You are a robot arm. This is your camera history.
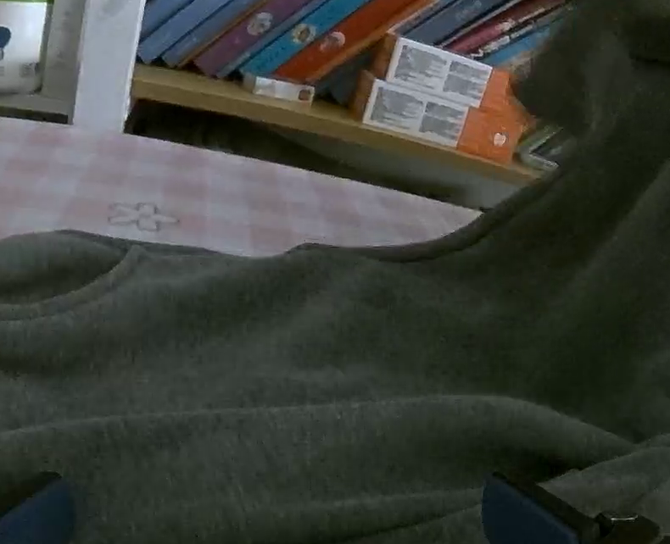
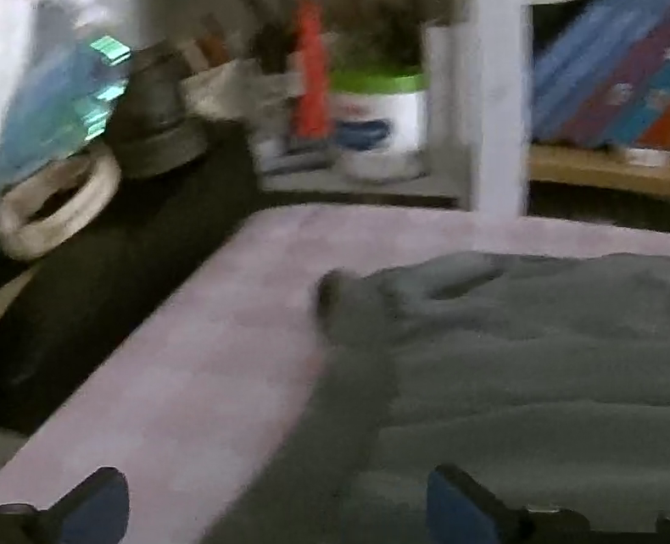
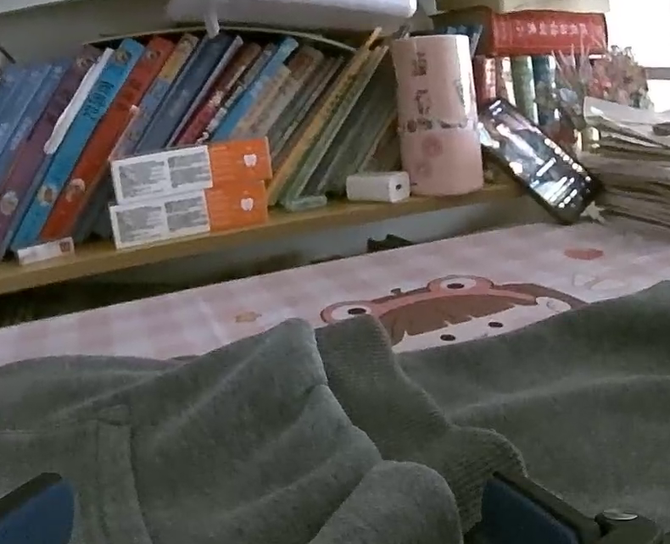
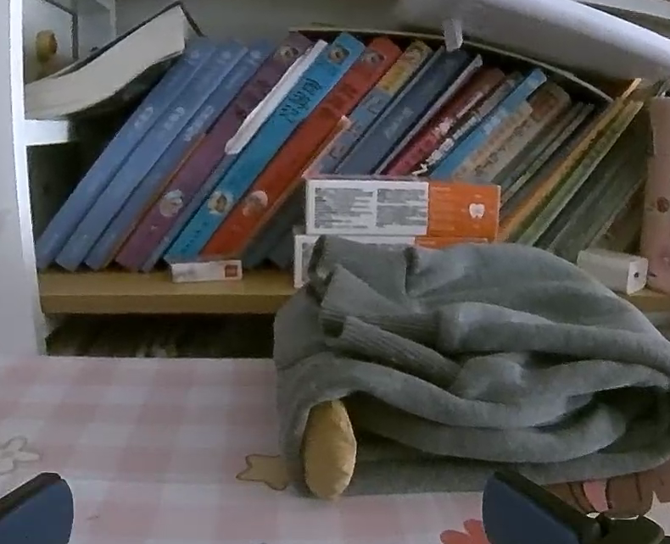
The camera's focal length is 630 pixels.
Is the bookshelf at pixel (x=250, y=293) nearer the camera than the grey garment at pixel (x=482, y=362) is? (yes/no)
No
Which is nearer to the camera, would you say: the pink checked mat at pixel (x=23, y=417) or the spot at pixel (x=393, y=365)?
The spot at pixel (x=393, y=365)
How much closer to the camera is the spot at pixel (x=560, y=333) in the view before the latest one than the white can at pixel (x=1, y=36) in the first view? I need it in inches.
6.8 inches
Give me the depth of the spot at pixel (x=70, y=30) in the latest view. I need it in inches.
23.5 inches
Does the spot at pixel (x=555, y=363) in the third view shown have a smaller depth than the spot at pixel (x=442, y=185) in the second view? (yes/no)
Yes
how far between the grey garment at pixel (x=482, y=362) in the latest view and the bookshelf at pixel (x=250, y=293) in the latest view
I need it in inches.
8.9 inches
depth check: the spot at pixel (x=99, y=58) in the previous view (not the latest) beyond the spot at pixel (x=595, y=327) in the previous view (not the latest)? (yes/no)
Yes
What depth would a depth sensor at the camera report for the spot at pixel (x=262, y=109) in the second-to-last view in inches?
24.4 inches
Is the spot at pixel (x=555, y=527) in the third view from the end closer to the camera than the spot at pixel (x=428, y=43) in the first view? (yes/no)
Yes
